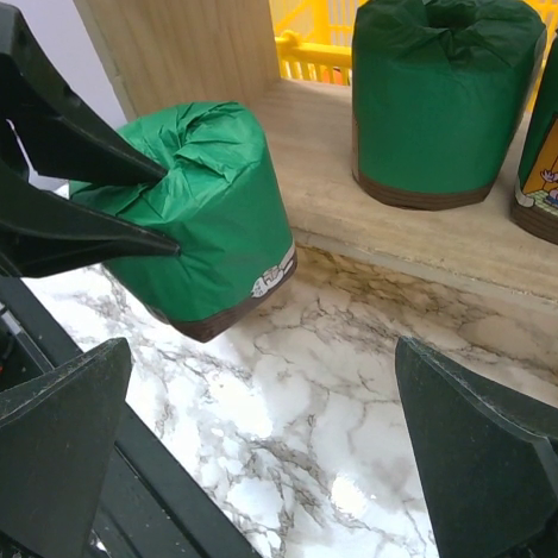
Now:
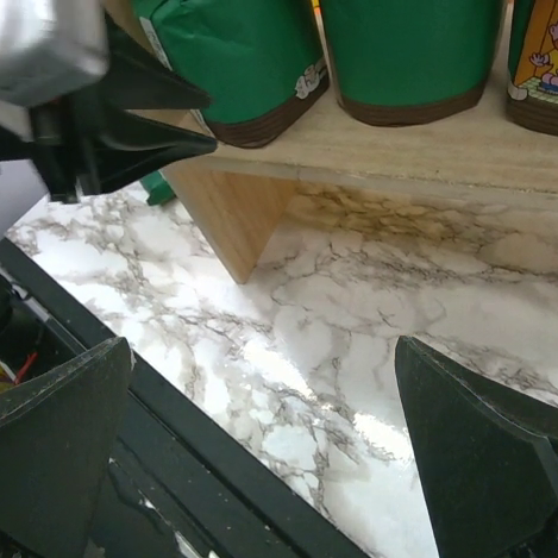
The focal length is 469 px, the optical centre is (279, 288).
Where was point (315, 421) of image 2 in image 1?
[284, 478]
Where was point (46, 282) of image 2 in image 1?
[26, 297]
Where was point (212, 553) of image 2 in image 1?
out of view
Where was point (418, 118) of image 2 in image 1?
[428, 205]
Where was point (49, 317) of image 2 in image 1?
[21, 330]
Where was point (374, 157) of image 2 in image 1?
[383, 235]
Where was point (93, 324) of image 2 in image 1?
[66, 344]
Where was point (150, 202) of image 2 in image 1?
hidden
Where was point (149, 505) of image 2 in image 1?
[101, 546]
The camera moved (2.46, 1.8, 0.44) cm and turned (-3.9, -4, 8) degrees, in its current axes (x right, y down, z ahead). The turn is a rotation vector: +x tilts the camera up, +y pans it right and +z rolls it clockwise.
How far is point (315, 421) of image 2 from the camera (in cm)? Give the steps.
Match in image 1: (284, 478)
Lens distortion: small
With the camera's turn undone = (284, 478) rotated by (3.9, 4, -8) degrees = (340, 438)
Disparity in x = 340 - 315 = 25 px
Pixels from centre = 340 - 279 = 61 px
Depth = (focal length * move right - pixels from centre * move ahead) / disparity = (469 * 2.46 - 61 * 0.44) / 25 = (1153.74 - 26.84) / 25 = 1126.9 / 25 = 45.1 cm
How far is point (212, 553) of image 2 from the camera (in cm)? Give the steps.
Match in image 1: out of view, so can't triangulate
Depth by eye ~ 41.9 cm
